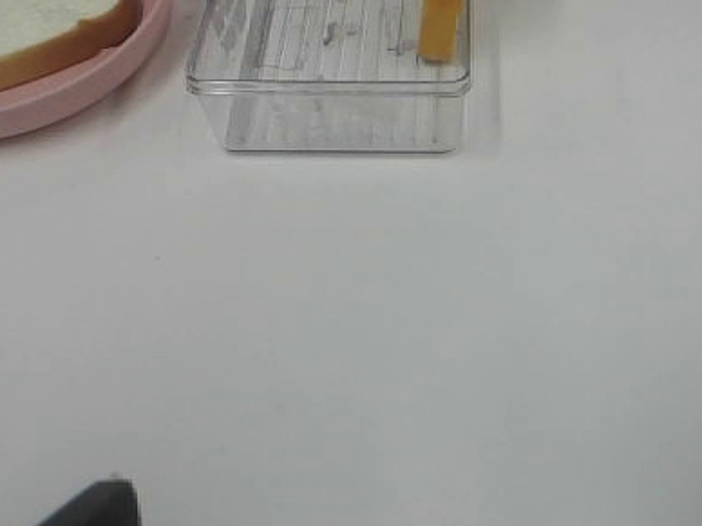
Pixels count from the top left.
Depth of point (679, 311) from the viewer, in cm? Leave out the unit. 38.0
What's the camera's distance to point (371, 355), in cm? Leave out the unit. 37.9
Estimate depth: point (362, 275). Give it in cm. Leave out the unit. 40.5
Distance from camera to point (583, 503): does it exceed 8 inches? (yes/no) yes
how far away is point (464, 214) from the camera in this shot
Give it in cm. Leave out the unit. 42.2
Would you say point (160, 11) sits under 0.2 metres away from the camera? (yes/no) no
